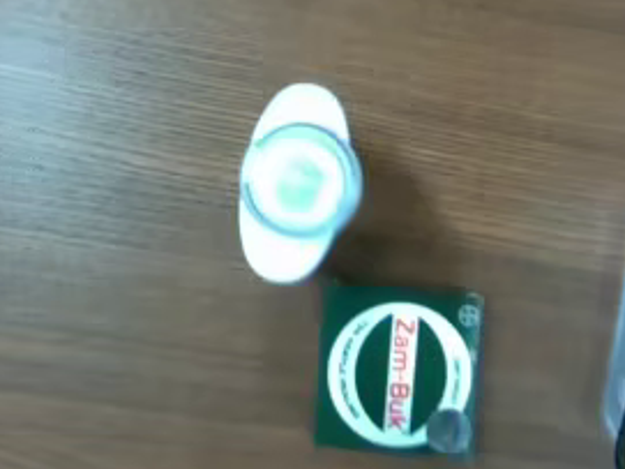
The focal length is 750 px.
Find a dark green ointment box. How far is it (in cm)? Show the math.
Location: (397, 336)
Endpoints: (393, 452), (404, 289)
Size in the image = √((404 − 393)² + (452 − 289)²) = 163 px
Actual size ≈ 6.3 cm
Distance from the camera = focal length × actual size ÷ size in the image = 750 × 6.3 ÷ 163 = 29.0 cm
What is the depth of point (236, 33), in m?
0.326
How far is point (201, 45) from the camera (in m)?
0.326
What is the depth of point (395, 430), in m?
0.289
